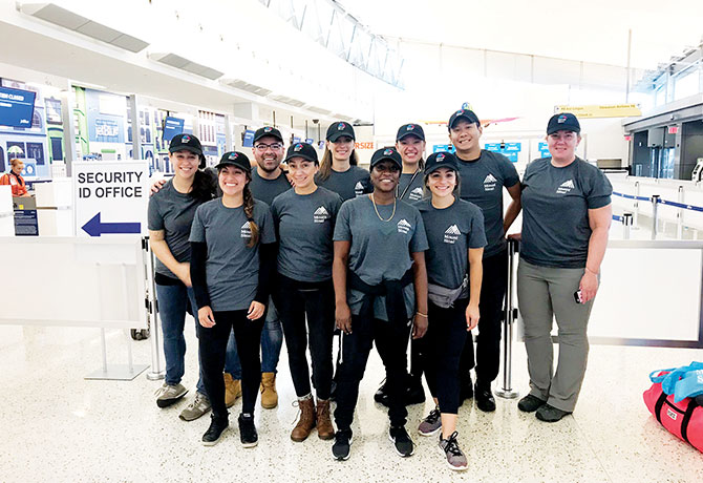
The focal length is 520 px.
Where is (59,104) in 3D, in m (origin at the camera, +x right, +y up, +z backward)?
(-7.66, 3.59, -13.51)

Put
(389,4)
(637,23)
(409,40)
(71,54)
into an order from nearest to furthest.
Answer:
(71,54) < (637,23) < (389,4) < (409,40)

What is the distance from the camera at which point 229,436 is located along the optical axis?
9.11 ft

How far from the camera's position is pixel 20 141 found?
1180 centimetres

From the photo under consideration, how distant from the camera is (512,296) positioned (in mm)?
3191

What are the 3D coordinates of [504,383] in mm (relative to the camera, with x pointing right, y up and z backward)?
(966, -899, -3258)

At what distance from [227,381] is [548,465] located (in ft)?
6.07

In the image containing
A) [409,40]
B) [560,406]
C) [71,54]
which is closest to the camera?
[560,406]

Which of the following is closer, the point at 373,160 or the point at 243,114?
the point at 373,160

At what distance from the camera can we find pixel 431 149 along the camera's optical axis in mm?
7137

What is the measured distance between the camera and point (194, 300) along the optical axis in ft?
9.45

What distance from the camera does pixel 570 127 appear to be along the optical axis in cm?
264

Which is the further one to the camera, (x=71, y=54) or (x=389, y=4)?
(x=389, y=4)

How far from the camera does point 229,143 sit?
651cm

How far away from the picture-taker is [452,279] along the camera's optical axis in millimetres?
2494

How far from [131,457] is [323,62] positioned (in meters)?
16.7

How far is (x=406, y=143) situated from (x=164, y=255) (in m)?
1.45

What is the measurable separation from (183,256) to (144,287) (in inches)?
33.0

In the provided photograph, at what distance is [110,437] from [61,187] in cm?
413

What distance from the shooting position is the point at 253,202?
8.39 ft

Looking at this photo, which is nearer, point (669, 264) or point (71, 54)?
point (669, 264)

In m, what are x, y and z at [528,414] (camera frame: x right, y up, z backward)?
(1.02, -1.00, -2.98)

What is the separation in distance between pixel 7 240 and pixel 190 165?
192cm
